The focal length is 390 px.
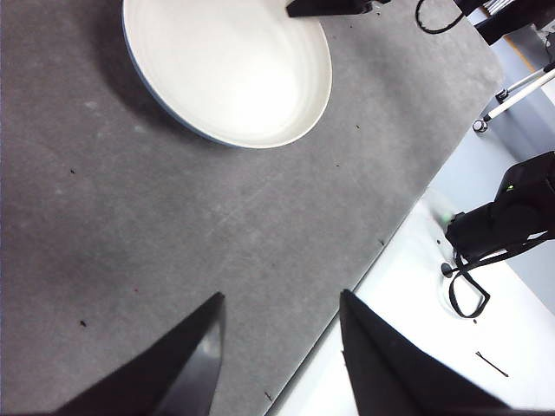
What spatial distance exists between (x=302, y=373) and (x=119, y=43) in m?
0.355

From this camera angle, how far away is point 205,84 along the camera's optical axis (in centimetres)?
39.6

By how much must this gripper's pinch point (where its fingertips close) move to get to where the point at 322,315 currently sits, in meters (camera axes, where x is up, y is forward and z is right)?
(-0.076, 0.265, 0.037)

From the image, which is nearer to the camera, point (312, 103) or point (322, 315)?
point (322, 315)

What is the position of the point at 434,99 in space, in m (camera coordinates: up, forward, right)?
(0.178, 0.644, 0.244)

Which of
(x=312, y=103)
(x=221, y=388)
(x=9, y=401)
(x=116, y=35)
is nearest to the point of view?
(x=9, y=401)

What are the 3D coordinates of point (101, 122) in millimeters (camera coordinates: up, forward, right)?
(75, 347, -160)

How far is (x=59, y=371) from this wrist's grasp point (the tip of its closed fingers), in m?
0.226

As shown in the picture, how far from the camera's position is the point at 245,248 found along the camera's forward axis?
14.76 inches

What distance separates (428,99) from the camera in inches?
25.05

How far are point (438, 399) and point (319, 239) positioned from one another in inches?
13.99

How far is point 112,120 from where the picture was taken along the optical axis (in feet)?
1.156

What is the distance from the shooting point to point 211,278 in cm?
34.6

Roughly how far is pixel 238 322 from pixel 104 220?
14.1cm

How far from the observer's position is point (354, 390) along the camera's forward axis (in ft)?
0.345

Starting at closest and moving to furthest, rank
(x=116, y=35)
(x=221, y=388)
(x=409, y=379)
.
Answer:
(x=409, y=379) < (x=221, y=388) < (x=116, y=35)

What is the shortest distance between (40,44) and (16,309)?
0.229m

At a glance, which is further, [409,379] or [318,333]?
[318,333]

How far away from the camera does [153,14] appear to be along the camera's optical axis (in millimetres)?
381

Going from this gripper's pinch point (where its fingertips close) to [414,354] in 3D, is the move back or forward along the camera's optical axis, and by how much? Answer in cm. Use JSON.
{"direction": "back", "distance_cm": 4.0}

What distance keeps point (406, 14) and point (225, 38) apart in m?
0.433

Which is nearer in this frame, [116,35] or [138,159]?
[138,159]

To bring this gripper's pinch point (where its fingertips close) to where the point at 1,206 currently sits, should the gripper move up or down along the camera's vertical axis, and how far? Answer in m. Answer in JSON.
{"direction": "up", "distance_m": 0.031}

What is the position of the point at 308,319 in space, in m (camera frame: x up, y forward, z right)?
(-0.107, 0.379, 0.023)

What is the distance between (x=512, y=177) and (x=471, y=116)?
11.18 inches

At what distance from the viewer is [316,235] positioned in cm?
42.3

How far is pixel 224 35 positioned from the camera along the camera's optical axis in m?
0.420
